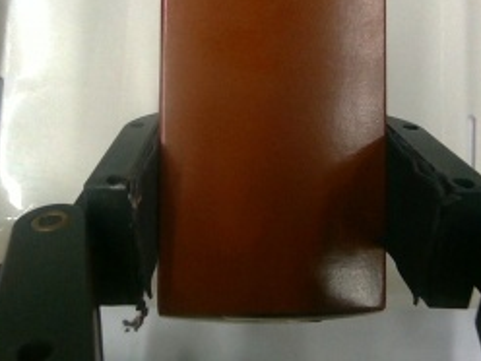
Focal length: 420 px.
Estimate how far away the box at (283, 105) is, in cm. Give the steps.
Physical size ≈ 4.5 cm
Edge pixels: (161, 105), (384, 105)
Size in pixels = 384 − 161 = 223 px
Depth = focal length × physical size ÷ size in pixels = 420 × 4.5 ÷ 223 = 8.5 cm
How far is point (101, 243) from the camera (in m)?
0.071
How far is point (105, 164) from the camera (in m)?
0.076
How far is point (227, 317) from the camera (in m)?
0.084
